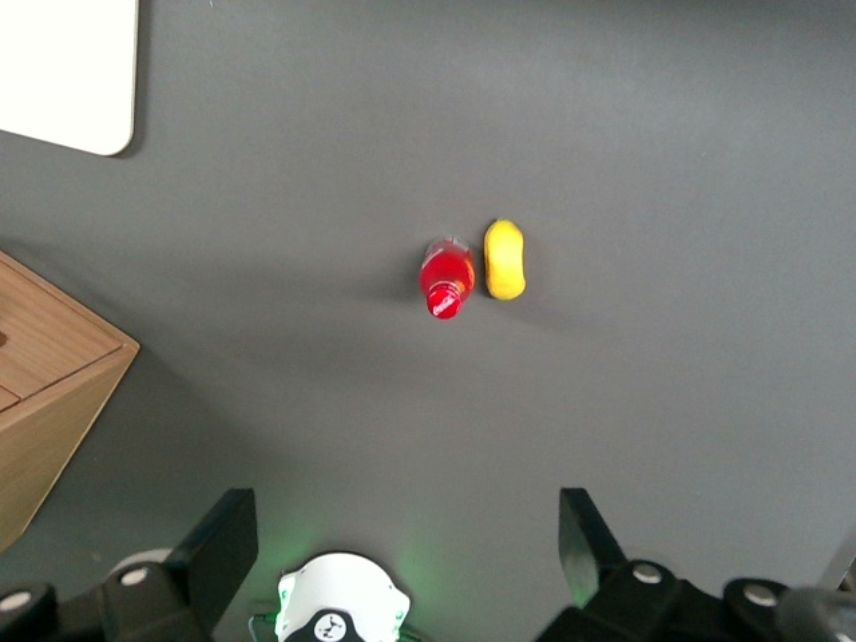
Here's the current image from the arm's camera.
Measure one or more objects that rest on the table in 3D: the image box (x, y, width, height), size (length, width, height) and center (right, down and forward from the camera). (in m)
1. red ketchup bottle: [420, 237, 55, 83], [0.045, 0.044, 0.179], [0.019, -0.051, 0.489] m
2. yellow sponge: [484, 219, 42, 81], [0.078, 0.039, 0.053], [0.080, -0.066, 0.548] m

